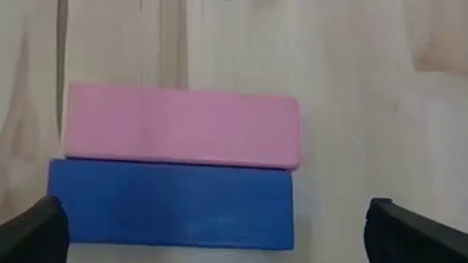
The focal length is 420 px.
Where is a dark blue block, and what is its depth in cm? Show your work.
Pixel: (150, 204)
Edges: (169, 244), (172, 165)
Size in the image = √((172 - 169)² + (244 - 165)²) = 79 px
Real size ≈ 2.3 cm
Distance = focal length · real size / size in the image = 420 · 2.3 / 79 = 12.2 cm
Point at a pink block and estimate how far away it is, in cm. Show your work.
Pixel: (130, 124)
Edges: (65, 119), (300, 134)
Size in the image = √((300 - 65)² + (134 - 119)²) = 235 px
Real size ≈ 7.4 cm
Distance = focal length · real size / size in the image = 420 · 7.4 / 235 = 13.2 cm
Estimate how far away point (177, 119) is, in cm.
13.1
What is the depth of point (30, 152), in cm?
13.8
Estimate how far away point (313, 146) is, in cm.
14.8
